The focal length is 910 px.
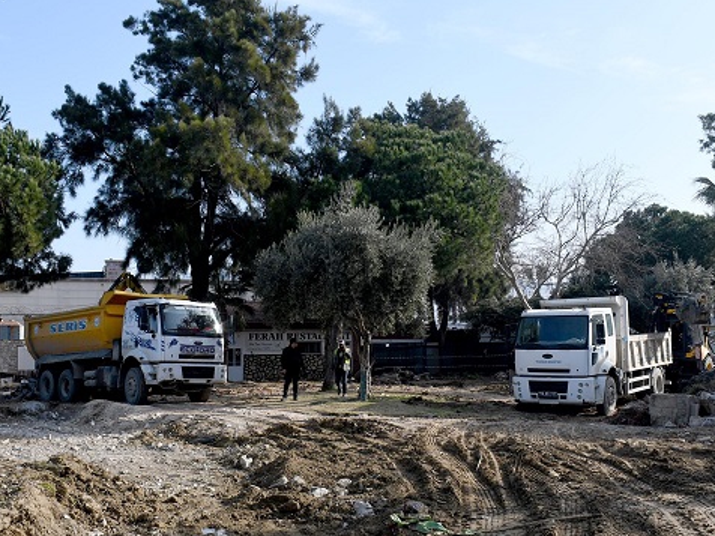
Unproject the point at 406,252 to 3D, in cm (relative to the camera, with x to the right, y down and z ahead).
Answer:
(133, -41, 2484)

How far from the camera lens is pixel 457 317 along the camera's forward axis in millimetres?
48651

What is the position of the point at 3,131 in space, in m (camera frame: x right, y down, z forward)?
(-9.57, -3.70, 24.81)

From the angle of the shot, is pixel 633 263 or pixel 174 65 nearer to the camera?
pixel 174 65

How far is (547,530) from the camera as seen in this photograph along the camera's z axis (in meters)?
9.18

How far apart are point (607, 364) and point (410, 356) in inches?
833

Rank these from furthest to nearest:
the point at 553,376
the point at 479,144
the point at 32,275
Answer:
the point at 479,144
the point at 32,275
the point at 553,376

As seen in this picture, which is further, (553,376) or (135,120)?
(135,120)

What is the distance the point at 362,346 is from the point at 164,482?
13470mm

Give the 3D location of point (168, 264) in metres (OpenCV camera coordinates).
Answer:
(-6.76, -0.11, 32.84)

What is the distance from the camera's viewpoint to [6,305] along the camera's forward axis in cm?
5444

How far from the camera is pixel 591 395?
20.7 m

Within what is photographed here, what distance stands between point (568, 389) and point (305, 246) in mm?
8089

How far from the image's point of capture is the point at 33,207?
81.3ft

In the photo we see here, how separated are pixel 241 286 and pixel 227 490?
21.2 metres

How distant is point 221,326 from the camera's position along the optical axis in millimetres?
24421

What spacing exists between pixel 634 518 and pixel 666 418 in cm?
1018

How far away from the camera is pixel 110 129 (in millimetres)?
32020

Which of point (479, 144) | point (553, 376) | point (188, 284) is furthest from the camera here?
point (479, 144)

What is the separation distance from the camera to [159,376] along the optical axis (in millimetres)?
22901

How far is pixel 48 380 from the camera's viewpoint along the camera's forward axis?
2691 centimetres

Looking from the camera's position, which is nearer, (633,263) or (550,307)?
(550,307)

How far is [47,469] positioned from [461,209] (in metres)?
24.2
